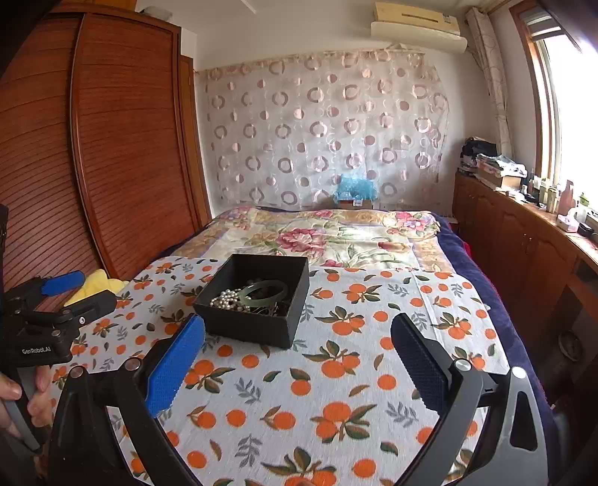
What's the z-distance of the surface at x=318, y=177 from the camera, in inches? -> 80.3
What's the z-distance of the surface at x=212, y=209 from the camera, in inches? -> 93.8
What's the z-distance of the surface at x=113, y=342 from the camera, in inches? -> 10.4
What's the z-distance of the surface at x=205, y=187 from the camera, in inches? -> 88.6
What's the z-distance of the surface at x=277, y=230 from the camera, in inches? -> 52.4
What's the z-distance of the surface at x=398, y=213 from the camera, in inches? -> 52.8
